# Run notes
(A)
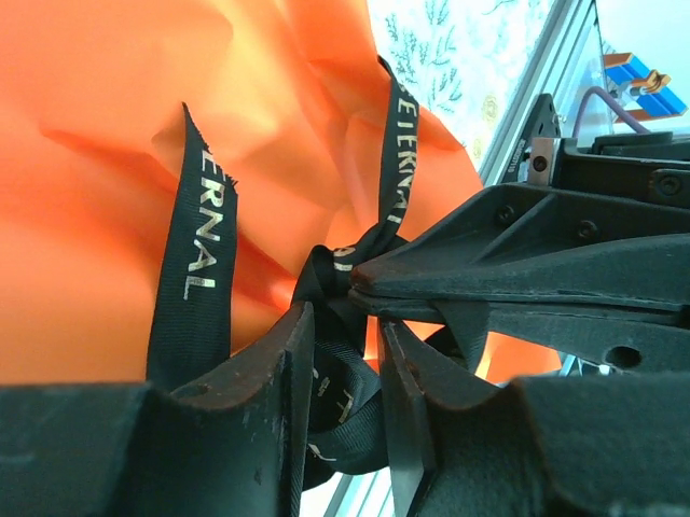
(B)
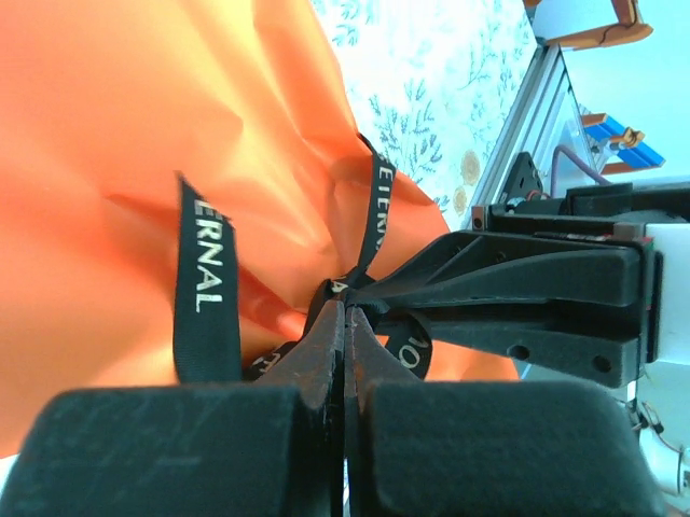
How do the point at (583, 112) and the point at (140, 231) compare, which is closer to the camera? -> the point at (140, 231)
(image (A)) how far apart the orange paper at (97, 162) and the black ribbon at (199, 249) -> 1.5 inches
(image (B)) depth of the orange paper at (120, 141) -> 6.7 inches
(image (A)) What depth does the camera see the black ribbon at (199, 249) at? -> 5.2 inches
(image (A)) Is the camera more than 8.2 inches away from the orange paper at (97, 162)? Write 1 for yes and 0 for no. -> 0
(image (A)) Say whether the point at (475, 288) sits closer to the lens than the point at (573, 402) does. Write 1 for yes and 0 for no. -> 0
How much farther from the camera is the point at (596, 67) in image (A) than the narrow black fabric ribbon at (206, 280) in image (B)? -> 16.8 inches
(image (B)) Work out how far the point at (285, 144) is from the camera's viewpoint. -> 8.6 inches
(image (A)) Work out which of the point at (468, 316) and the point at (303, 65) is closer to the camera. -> the point at (468, 316)
